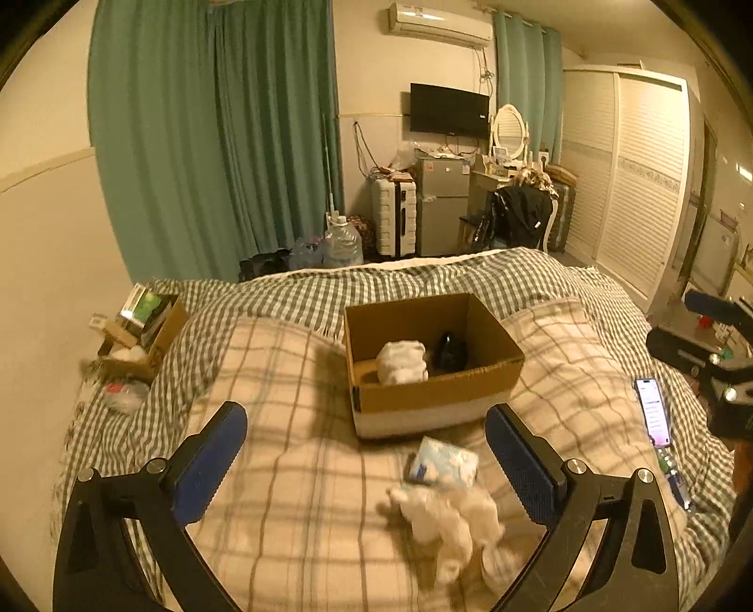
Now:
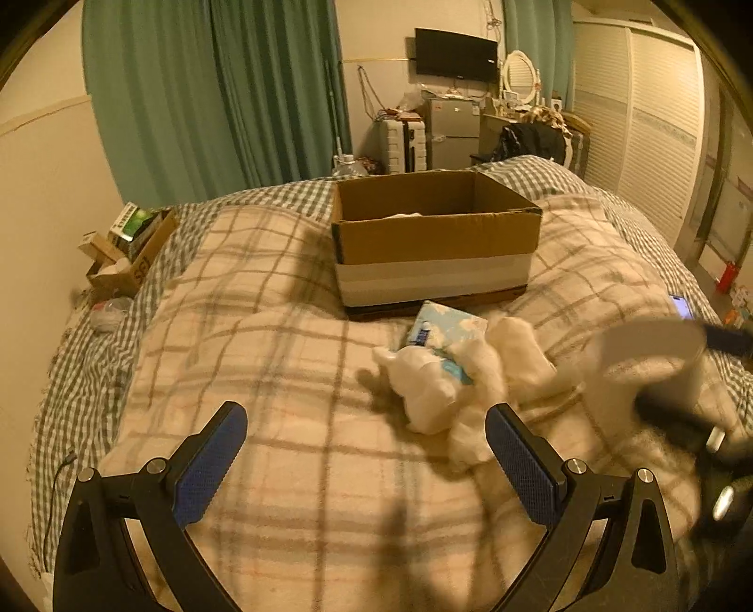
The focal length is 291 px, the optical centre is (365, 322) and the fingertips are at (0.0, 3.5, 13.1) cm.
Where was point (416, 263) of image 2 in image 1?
[418, 411]
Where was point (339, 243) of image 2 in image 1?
[358, 398]
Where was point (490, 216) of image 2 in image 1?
[480, 372]
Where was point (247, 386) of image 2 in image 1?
[300, 520]
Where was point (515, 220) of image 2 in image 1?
[501, 371]
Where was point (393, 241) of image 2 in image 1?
[400, 397]
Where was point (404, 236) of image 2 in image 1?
[409, 393]
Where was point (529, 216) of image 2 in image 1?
[513, 366]
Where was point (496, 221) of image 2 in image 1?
[485, 374]
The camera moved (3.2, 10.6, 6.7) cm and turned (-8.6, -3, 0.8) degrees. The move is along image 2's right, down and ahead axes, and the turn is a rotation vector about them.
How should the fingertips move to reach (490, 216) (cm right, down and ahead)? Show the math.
Same point in image 1: (480, 372)
Lens distortion: too large to triangulate
Depth by eye ≈ 23.6 cm
Right of the camera ≈ 11.5 cm
Down from the camera ≈ -9.7 cm
Offset = (right, down, depth) − fingertips = (11.5, -9.7, 23.6) − (0.0, 3.5, 13.1) = (11.5, -13.2, 10.5) cm
Between the fingers? no
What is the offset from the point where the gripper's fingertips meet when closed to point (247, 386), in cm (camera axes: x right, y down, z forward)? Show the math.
Same point in image 1: (300, 520)
Lens distortion: too large to triangulate
Depth by eye ≈ 18.0 cm
Right of the camera ≈ -7.9 cm
Down from the camera ≈ 4.3 cm
Offset = (right, down, depth) − fingertips = (-7.9, 4.3, 18.0) − (0.0, 3.5, 13.1) = (-7.9, 0.8, 4.9) cm
Between the fingers? no
